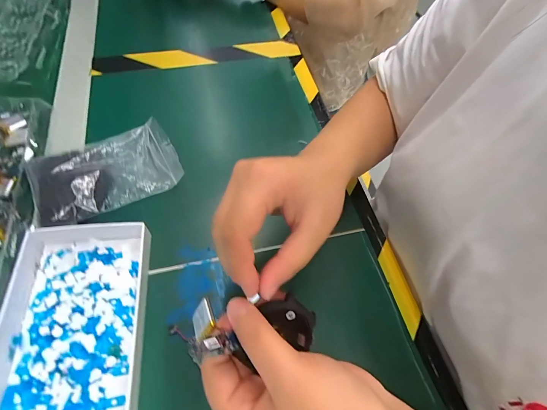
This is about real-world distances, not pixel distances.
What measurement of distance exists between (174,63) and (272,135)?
200 mm

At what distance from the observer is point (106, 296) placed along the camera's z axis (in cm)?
25.7

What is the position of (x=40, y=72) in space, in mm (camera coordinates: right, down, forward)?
(-315, -179, 403)

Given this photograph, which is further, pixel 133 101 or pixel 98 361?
pixel 133 101

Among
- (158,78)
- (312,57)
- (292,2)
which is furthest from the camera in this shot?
(312,57)

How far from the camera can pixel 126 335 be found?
0.808ft

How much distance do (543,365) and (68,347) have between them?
1.025 ft

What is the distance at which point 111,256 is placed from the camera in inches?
10.91

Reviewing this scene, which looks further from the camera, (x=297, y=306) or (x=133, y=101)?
(x=133, y=101)

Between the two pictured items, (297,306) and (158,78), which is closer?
(297,306)

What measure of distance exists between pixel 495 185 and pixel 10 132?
1.526 ft

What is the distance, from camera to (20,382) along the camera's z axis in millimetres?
222

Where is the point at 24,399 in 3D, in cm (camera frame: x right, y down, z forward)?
(-18.2, 14.2, 21.8)

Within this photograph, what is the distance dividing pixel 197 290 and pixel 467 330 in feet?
0.687

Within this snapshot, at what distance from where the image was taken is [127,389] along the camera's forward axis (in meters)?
0.227

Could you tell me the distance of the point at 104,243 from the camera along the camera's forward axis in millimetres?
282

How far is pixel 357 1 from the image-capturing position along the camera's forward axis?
481mm

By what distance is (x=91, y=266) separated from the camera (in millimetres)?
270

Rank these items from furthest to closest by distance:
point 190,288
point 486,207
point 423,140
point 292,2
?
point 292,2 → point 190,288 → point 423,140 → point 486,207

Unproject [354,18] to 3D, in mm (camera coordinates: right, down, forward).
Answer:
(136, -315, 501)

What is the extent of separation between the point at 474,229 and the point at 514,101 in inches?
3.03

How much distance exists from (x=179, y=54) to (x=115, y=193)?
24.4cm

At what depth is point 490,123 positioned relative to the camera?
17.8 centimetres
